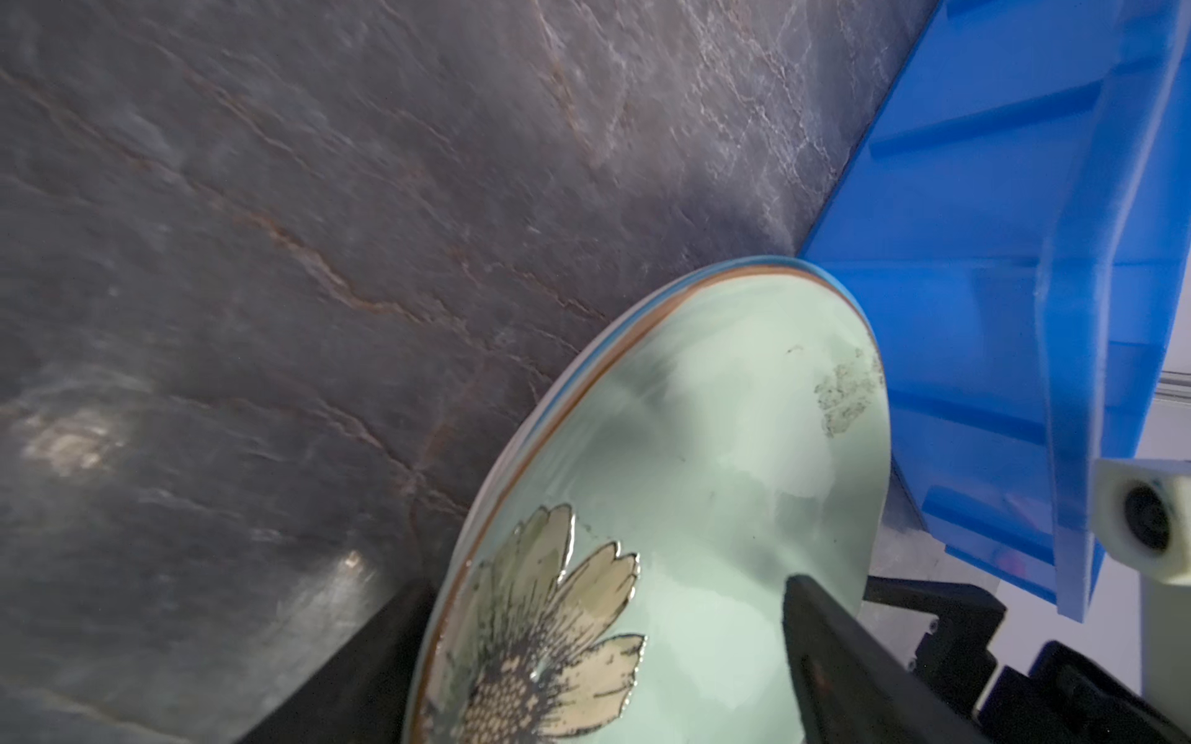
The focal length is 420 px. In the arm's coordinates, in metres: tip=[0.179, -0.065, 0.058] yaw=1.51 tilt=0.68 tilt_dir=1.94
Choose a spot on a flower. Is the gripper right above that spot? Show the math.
Flower: pixel (574, 633)
Spot straight below the gripper: (557, 562)
Gap right in the image ≈ 0.006 m
Gap up in the image ≈ -0.025 m
Image right, in the arm's axes = (cos(yaw), sin(yaw)) = (cos(1.51), sin(1.51)) = (0.061, 0.998)
Image up, in the arm's axes = (-sin(yaw), cos(yaw)) = (-0.998, 0.061)
Move = gap right × image right + gap up × image up = 0.006 × (0.061, 0.998) + (-0.025) × (-0.998, 0.061) = (0.025, 0.004) m
Goal = tip + move = (0.179, -0.065) + (0.025, 0.004) = (0.204, -0.061) m
Distance to move = √(0.025² + 0.004²) = 0.025 m
Lined up (within 0.02 m)? 0.025 ≥ 0.02, so no
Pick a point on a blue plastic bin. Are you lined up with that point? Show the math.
Blue plastic bin: pixel (1005, 270)
Spot straight below the gripper: (557, 562)
Gap right in the image ≈ 0.129 m
Gap up in the image ≈ 0.069 m
Image right, in the arm's axes = (cos(yaw), sin(yaw)) = (cos(1.51), sin(1.51)) = (0.061, 0.998)
Image up, in the arm's axes = (-sin(yaw), cos(yaw)) = (-0.998, 0.061)
Move = gap right × image right + gap up × image up = 0.129 × (0.061, 0.998) + 0.069 × (-0.998, 0.061) = (-0.061, 0.133) m
Goal = tip + move = (0.179, -0.065) + (-0.061, 0.133) = (0.118, 0.068) m
Distance to move = √((-0.061)² + 0.133²) = 0.146 m
Lined up (within 0.02 m)? 0.146 ≥ 0.02, so no
